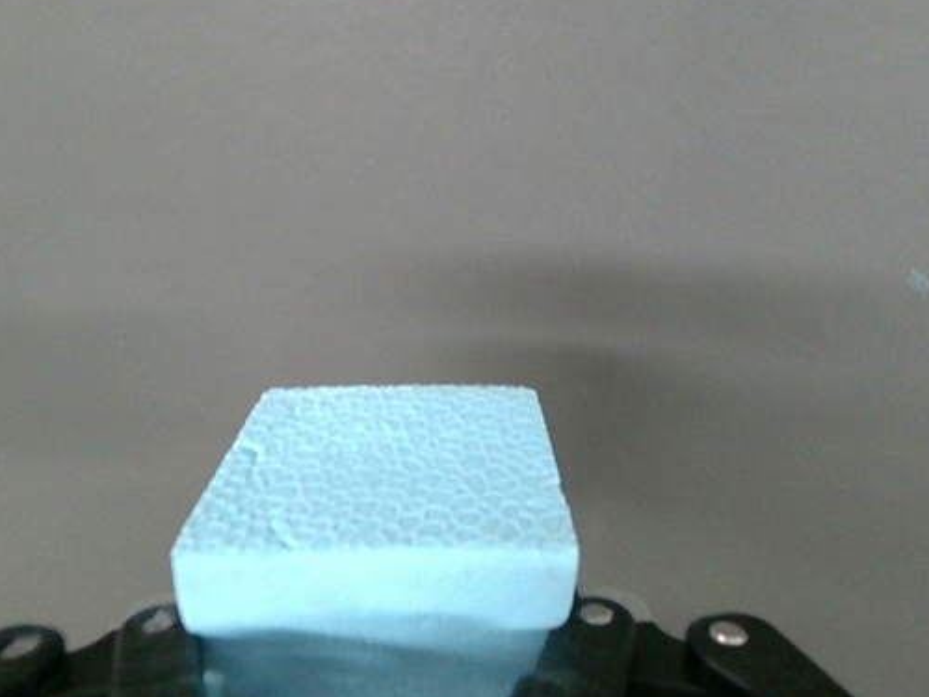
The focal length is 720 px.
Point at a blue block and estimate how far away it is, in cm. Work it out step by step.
Location: (376, 508)
Opposite edges: (190, 515), (571, 515)
Span in the image = 571 - 190 = 381 px
Real span ~ 6.1 cm
Depth = focal length * real span / span in the image = 720 * 6.1 / 381 = 11.5 cm
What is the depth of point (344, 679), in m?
0.113
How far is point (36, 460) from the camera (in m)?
0.387
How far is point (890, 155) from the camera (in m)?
0.320
